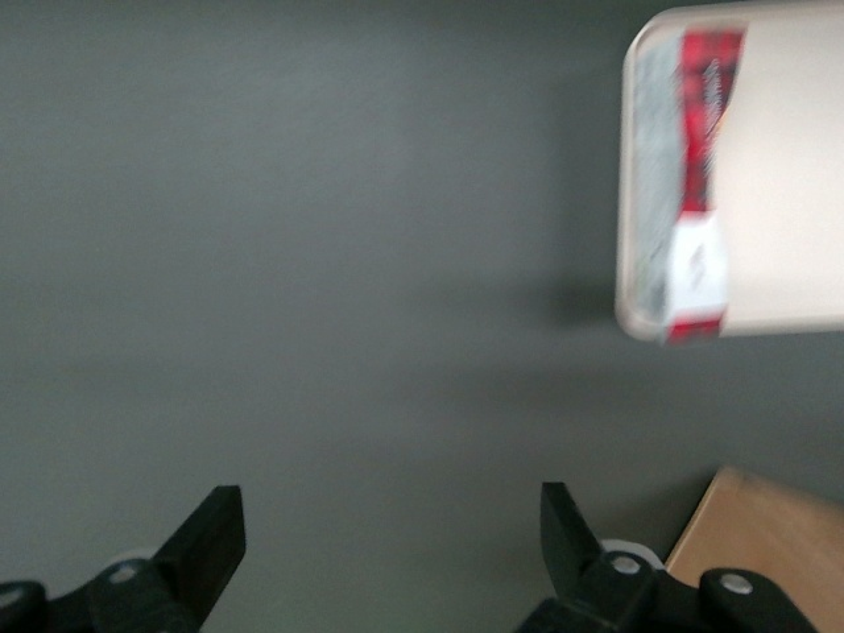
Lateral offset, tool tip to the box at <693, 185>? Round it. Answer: right 0.20 m
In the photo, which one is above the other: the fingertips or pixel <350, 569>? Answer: the fingertips
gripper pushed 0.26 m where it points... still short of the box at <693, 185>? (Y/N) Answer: N
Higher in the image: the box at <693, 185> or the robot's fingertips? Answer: the box at <693, 185>
